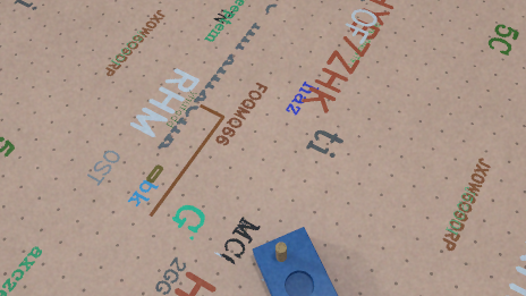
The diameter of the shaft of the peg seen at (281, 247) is 0.7 centimeters.
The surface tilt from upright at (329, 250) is 90°.
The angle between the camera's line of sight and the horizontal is 61°.
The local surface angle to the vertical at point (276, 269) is 90°.
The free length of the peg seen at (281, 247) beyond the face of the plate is 2.0 centimeters.
